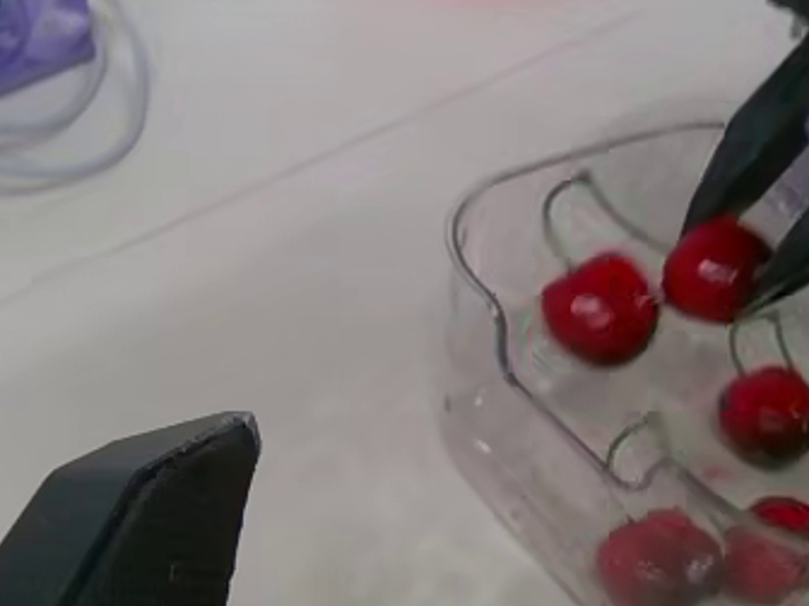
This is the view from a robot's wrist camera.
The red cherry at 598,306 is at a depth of 12.3 in.
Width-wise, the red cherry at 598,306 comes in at 1.4 in.
